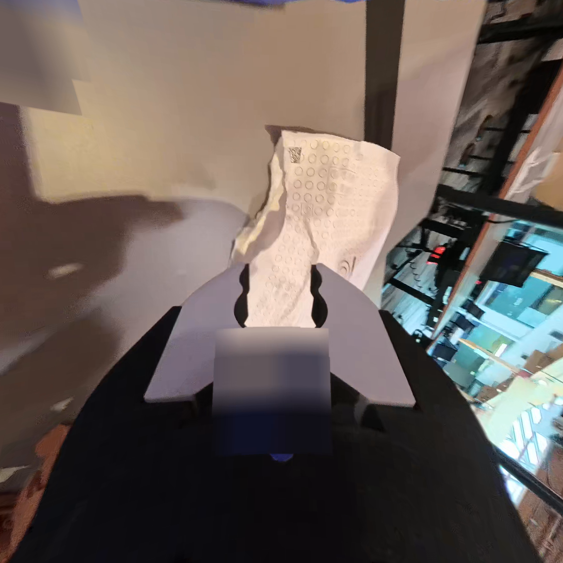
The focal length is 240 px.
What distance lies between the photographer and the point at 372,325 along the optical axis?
8.7cm

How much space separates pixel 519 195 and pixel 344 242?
1.917m

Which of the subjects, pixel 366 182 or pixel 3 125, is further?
pixel 366 182

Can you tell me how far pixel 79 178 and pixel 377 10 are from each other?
222 millimetres

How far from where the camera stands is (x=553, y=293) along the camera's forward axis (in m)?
4.682

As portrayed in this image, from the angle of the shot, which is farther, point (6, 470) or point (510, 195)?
point (510, 195)

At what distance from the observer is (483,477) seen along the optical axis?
0.050 metres

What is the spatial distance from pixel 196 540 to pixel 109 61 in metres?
0.158

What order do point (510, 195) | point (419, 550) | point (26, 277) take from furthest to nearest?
point (510, 195), point (26, 277), point (419, 550)

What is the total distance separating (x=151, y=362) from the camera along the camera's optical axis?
0.071 meters

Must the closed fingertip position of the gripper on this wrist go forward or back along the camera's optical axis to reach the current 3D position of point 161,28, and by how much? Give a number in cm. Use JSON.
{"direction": "back", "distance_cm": 4.0}

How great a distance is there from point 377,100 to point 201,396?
26.2 centimetres

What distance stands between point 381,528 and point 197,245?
0.527 ft

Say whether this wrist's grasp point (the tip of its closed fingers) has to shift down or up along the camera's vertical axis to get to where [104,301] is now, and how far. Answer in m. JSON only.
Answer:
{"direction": "down", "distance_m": 0.021}

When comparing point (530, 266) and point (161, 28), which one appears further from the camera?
point (530, 266)

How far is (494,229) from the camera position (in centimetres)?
154.6

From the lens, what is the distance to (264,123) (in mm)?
154

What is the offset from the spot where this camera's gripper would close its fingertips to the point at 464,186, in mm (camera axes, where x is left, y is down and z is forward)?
(-2333, -1207, 2874)

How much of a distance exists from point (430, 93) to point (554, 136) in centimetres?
166.9

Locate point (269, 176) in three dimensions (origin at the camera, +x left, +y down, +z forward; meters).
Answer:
(0.009, -0.079, 0.176)

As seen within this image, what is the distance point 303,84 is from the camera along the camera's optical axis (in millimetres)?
159

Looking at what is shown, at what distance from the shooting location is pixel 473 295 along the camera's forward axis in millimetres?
4522

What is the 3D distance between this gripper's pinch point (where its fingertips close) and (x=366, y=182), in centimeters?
12.1

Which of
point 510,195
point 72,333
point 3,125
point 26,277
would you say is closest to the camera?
point 3,125

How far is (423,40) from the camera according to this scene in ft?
0.683

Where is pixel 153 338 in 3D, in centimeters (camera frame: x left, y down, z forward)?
(4.3, 1.9, 7.9)

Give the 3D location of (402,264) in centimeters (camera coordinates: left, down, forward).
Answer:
(-141.3, -19.4, 276.6)
